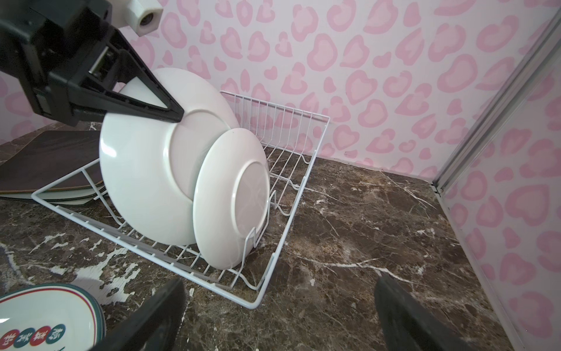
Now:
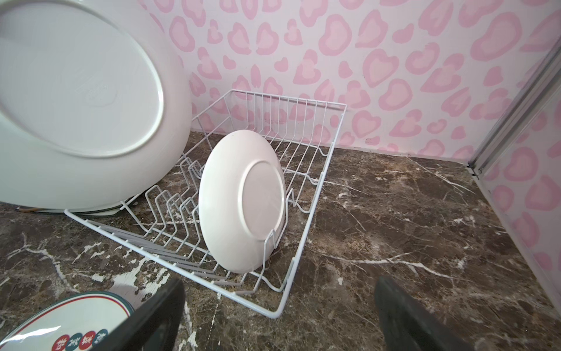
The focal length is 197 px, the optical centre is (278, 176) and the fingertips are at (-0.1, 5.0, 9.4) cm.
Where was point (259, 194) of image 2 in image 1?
[249, 193]
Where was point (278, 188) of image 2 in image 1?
[265, 189]
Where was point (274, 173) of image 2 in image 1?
[264, 175]
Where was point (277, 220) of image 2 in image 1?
[261, 219]
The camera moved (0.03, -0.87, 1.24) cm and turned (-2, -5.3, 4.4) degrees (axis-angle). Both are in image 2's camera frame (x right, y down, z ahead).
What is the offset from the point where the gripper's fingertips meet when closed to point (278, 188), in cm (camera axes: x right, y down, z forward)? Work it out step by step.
Same point in image 1: (265, 189)
Lens distortion: small
With the camera's turn undone = (265, 189) rotated by (2, 5.3, -4.4) degrees = (284, 182)
Parallax in x = 284 − 278 = 6 px, too small to triangulate
Estimated depth ≈ 33.2 cm
Right of the camera = (x − centre x) × depth / focal length = (278 − 278) × 33.2 / 197 = 0.0 cm
Down from the camera = (y − centre y) × depth / focal length = (188 − 176) × 33.2 / 197 = 2.0 cm
Offset = (right, down, depth) − fingertips = (0.0, 2.0, 33.2) − (-0.1, 5.0, 9.4) = (0.1, -3.0, 23.8) cm
If I closed now, would that point be between the fingertips? no
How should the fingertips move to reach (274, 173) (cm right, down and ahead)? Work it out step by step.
Same point in image 1: (264, 175)
Lens distortion: small
With the camera's turn undone = (264, 175) rotated by (2, 5.3, -4.4) degrees = (282, 169)
Parallax in x = 282 − 274 = 8 px, too small to triangulate
Estimated depth ≈ 32.3 cm
Right of the camera ≈ -0.6 cm
Down from the camera ≈ -0.3 cm
Offset = (right, down, depth) − fingertips = (-0.6, -0.3, 32.3) − (-0.1, 5.0, 9.4) = (-0.5, -5.3, 22.9) cm
If I closed now, would that point be between the fingertips? no
